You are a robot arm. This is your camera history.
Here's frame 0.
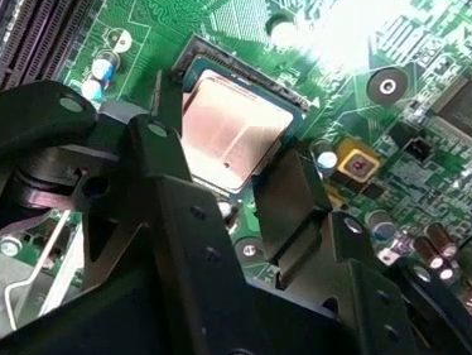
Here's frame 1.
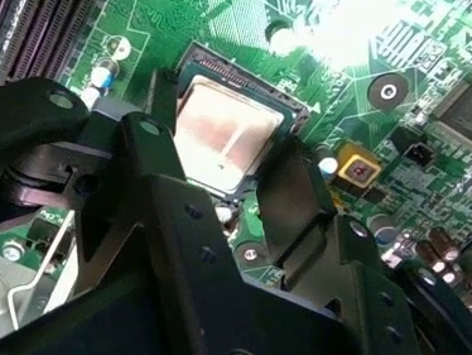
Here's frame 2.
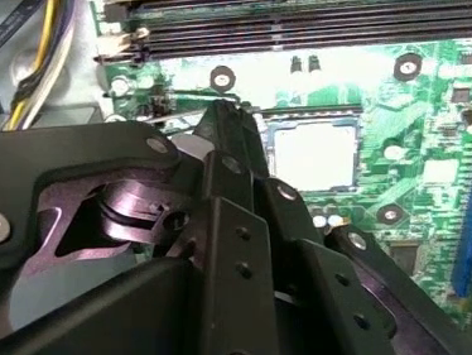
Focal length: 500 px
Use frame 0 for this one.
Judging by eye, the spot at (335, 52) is 149 mm from the camera.
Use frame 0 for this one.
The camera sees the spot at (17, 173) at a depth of 99 mm.
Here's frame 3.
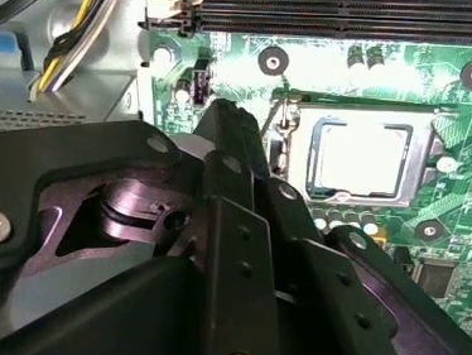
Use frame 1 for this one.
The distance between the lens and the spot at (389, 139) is 164 mm.
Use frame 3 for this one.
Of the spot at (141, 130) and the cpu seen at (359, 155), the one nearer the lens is the spot at (141, 130).
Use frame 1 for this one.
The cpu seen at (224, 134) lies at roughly 152 mm from the camera.
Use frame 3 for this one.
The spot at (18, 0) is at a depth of 170 mm.
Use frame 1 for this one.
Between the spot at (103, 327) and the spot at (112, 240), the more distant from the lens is the spot at (112, 240).
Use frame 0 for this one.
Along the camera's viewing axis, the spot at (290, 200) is 140 mm out.
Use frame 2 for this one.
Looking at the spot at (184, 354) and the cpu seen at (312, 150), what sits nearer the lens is the spot at (184, 354).
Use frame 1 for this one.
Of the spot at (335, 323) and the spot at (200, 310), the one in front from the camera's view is the spot at (200, 310).
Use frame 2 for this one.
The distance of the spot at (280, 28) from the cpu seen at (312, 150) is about 57 mm.
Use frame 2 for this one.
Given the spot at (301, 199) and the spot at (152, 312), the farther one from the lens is the spot at (301, 199).
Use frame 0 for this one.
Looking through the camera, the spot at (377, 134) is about 164 mm away.
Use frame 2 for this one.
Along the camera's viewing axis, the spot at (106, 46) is 184 mm out.
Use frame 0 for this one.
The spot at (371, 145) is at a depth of 166 mm.
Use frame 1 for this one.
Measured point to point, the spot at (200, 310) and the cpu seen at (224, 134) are 88 mm apart.
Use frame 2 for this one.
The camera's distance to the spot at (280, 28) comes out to 193 mm.
